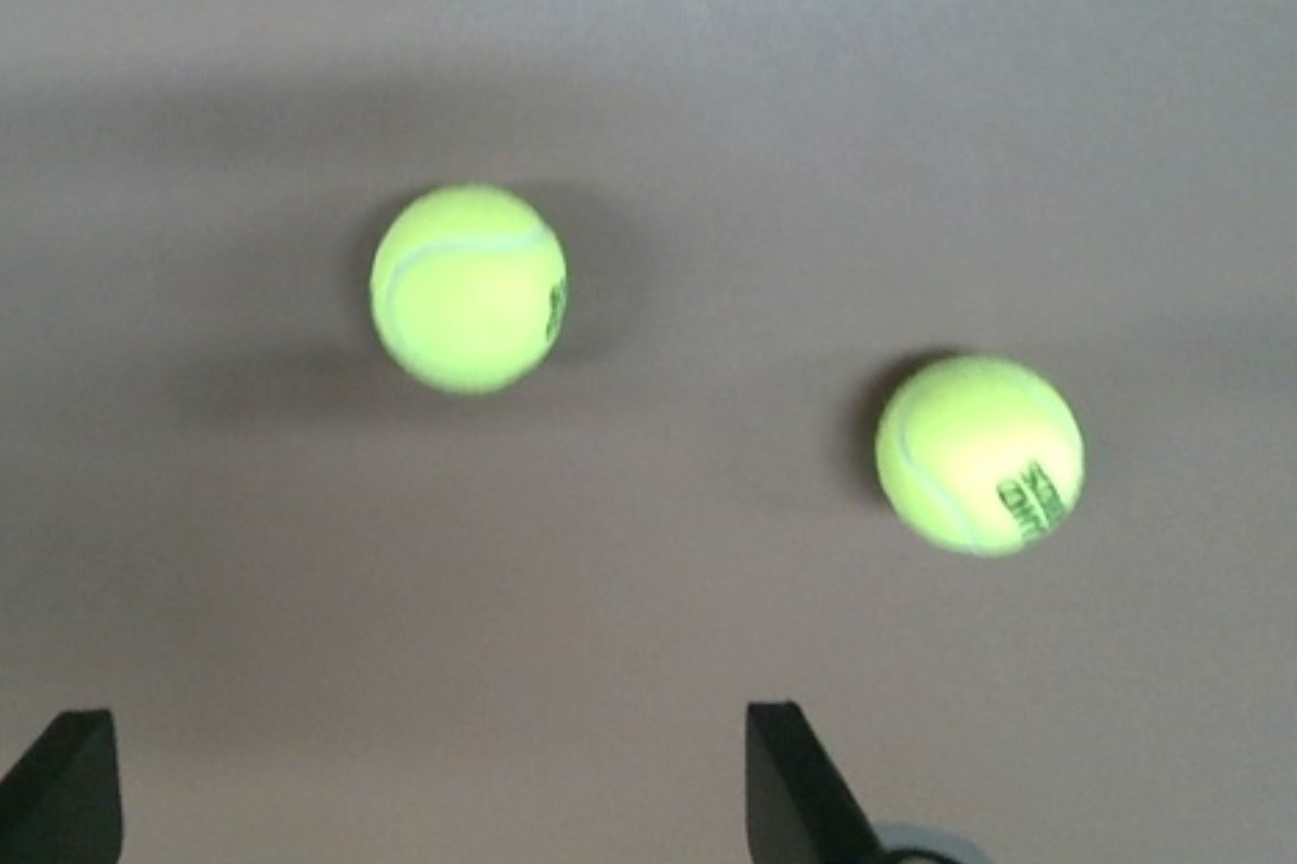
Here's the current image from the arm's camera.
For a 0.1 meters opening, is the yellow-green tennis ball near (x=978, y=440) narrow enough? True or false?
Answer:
True
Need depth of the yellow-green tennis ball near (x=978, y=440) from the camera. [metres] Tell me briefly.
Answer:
Roughly 0.351 meters from the viewpoint.
